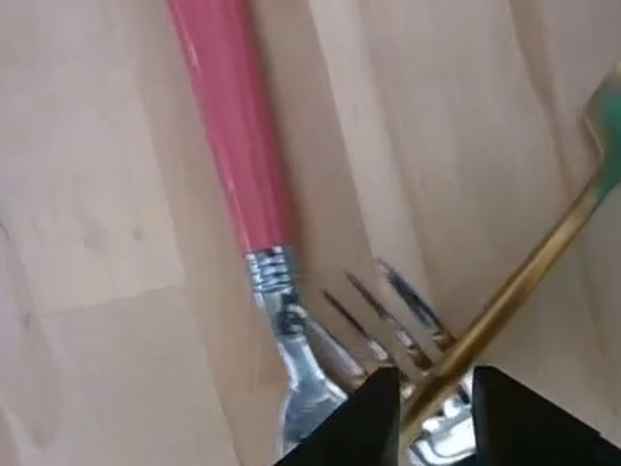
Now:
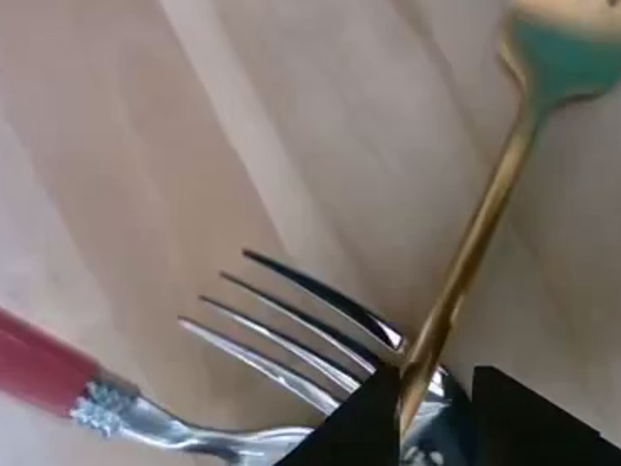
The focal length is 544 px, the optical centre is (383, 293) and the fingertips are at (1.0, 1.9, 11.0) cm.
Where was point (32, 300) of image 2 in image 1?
[112, 251]
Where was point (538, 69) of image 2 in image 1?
[615, 144]
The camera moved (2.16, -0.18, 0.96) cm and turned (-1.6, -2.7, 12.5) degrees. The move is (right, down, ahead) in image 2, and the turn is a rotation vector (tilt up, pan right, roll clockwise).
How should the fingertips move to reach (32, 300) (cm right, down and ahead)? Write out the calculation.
Match in image 1: (112, 251)
Lens distortion: small
Corrected for the turn = (112, 251) rotated by (1.6, 2.7, -12.5) degrees = (139, 293)
Disparity in x = 139 - 32 = 107 px
Pixels from centre = 139 - 383 = -244 px
Depth = (focal length * move right - pixels from centre * move ahead) / disparity = (544 * 2.16 - (-244) * 0.96) / 107 = (1175.04 - (-234.24)) / 107 = 1409.28 / 107 = 13.2 cm
Right of the camera = (x - centre x) * depth / focal length = (32 - 383) * 13.2 / 544 = -8.5 cm
Down from the camera = (y - centre y) * depth / focal length = (300 - 293) * 13.2 / 544 = 0.2 cm
Offset = (right, down, depth) - fingertips = (-8.5, 0.2, 13.2) - (1.0, 1.9, 11.0) = (-9.5, -1.7, 2.2) cm
Between the fingers? no
